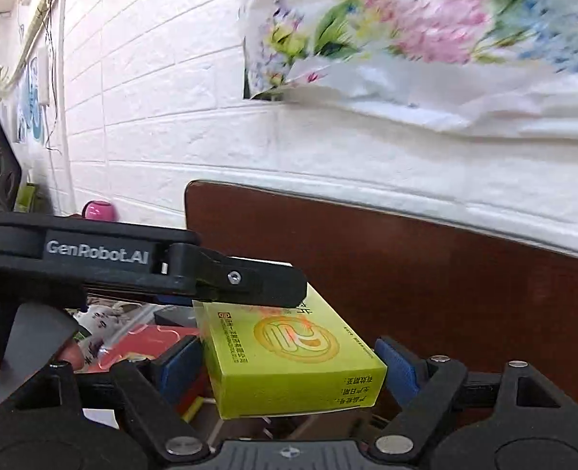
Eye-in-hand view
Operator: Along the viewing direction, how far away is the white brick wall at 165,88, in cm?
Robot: 51.3 centimetres
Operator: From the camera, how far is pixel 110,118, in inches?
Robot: 25.8 inches
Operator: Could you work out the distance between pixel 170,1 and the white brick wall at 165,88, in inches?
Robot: 5.7 inches
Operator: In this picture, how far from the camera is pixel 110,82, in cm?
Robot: 62.9 centimetres
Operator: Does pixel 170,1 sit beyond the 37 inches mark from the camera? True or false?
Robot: false
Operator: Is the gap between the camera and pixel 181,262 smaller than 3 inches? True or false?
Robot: false
